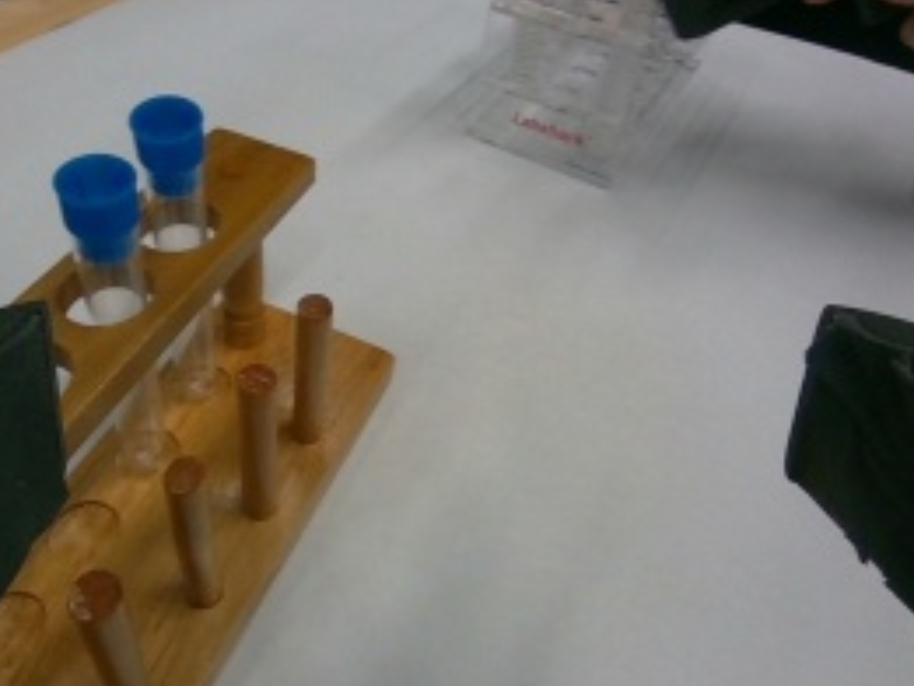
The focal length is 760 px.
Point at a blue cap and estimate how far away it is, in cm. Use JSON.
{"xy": [166, 120], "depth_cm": 17.0}
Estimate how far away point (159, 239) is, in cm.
19.0
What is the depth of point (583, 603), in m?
0.221
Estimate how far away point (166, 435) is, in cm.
23.5
